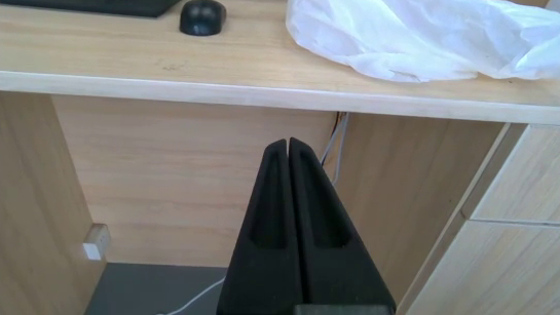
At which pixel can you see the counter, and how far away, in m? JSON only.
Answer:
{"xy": [141, 69], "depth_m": 0.301}

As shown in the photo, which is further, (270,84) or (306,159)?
(270,84)

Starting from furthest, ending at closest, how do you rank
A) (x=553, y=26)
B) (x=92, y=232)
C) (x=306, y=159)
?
(x=92, y=232) → (x=553, y=26) → (x=306, y=159)

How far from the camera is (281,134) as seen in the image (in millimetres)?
863

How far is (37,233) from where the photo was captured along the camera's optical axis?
2.449ft

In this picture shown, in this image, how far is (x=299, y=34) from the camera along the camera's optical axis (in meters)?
0.37

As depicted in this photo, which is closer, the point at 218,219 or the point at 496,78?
the point at 496,78

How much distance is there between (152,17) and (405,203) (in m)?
0.45

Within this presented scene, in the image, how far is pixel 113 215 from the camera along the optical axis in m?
1.01

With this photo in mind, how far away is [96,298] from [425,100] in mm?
1161

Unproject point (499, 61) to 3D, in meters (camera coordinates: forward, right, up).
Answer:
(0.293, 0.185, 0.082)

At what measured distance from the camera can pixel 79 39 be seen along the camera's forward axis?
345 mm

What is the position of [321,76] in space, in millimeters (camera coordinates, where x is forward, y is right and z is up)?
(325, 37, 78)

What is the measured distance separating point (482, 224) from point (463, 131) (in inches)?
4.33

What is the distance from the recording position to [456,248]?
0.42 meters

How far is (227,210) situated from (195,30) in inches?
28.06

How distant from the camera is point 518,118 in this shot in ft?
1.08

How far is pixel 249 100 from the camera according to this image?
0.972 feet
